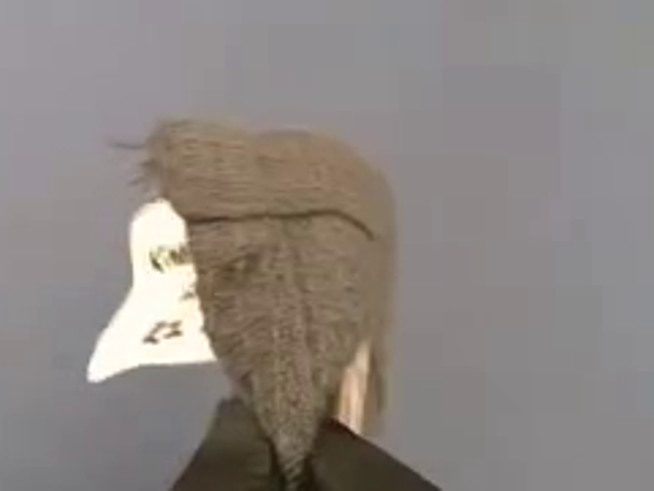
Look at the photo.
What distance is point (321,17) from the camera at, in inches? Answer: 14.0 in
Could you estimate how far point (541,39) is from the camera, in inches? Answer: 15.6 in
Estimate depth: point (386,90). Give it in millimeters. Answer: 359 mm
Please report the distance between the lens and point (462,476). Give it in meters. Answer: 0.335 m
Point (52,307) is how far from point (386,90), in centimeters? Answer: 15.8 cm
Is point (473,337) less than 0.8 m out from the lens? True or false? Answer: true
